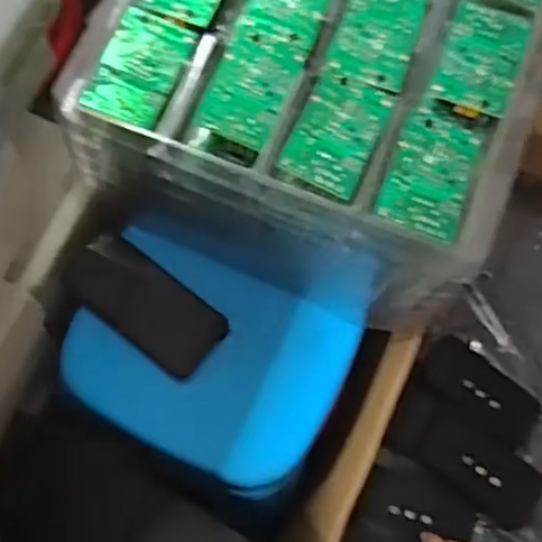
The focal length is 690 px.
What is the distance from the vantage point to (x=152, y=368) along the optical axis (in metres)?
0.674

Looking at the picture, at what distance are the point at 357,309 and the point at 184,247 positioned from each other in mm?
183

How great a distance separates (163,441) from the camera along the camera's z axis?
0.656 metres

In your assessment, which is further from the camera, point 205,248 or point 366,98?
point 205,248

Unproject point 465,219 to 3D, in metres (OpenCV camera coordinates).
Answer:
(0.143, -0.037, 0.548)

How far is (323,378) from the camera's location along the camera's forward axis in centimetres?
68.5

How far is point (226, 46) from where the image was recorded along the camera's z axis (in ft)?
1.893

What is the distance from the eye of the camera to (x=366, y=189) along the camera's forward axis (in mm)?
553

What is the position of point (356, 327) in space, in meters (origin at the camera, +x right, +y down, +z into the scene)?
(0.080, 0.057, 0.688)

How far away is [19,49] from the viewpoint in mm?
307

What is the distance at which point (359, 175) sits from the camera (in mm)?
555

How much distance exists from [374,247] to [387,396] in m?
0.232

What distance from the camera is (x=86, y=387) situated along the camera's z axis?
2.132 feet

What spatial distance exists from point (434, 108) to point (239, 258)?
22.4cm

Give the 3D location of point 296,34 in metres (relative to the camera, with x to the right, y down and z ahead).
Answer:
(0.018, -0.195, 0.590)

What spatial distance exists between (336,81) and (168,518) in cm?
38.6

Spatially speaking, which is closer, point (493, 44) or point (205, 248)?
point (493, 44)

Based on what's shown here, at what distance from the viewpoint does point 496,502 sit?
2.526 feet

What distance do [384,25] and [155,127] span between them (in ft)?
0.685

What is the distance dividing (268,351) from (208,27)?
1.001ft
